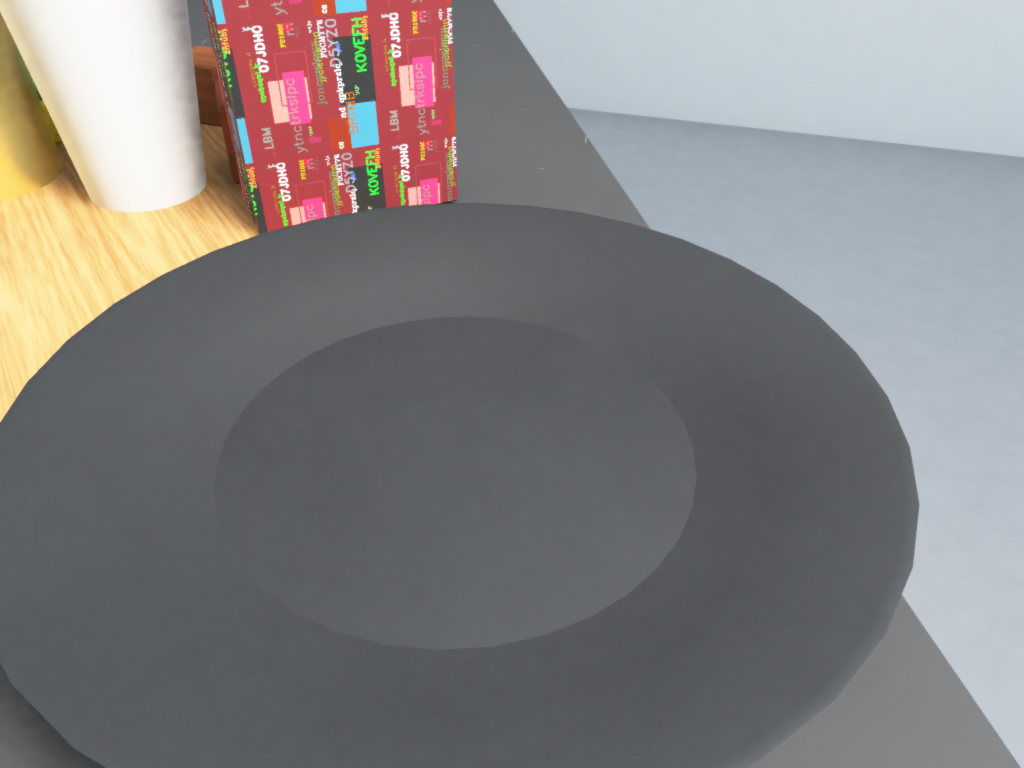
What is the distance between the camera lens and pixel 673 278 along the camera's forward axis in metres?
0.287

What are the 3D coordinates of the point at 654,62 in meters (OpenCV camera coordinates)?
(0.533, -1.202, 2.972)

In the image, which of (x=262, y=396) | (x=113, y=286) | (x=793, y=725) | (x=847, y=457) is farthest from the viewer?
(x=113, y=286)

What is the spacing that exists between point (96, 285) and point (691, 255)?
231 millimetres

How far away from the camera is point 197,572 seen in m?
0.194

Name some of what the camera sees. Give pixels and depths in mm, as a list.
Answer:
- plate [449,504]: 218 mm

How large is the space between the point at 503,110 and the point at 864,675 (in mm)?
391

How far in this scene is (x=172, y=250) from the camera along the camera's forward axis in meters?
0.337

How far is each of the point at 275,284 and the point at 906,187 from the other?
2750mm

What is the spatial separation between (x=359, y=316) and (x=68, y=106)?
0.542ft

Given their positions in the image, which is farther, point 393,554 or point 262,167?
point 262,167

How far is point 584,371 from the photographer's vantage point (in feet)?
0.873

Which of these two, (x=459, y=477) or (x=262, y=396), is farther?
(x=262, y=396)

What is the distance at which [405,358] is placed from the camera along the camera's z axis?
0.889ft

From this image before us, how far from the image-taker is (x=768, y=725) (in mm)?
147

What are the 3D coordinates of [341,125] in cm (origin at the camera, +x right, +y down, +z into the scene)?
(-7.2, -10.9, 33.5)

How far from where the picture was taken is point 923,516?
144.6 cm

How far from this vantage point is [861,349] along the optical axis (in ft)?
6.110
